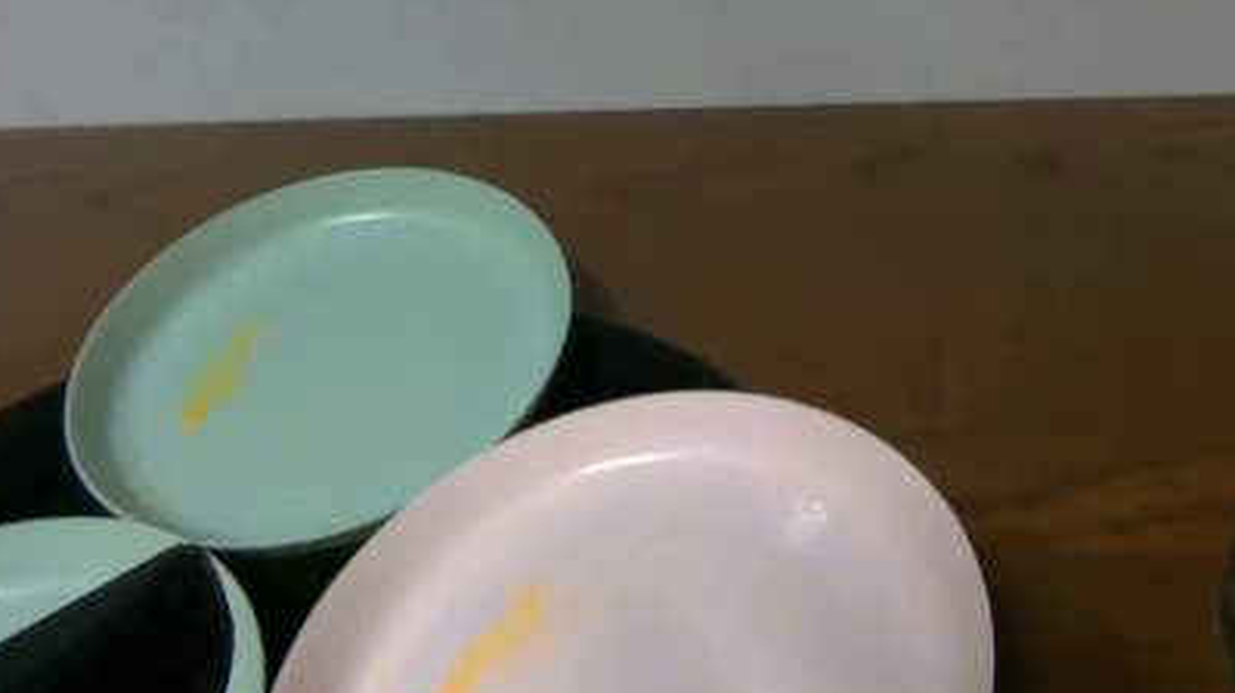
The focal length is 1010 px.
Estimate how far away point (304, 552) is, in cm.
30.9
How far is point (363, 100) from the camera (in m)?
0.64
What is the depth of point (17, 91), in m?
0.66
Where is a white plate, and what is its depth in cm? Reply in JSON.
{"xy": [657, 620], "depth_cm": 27.4}
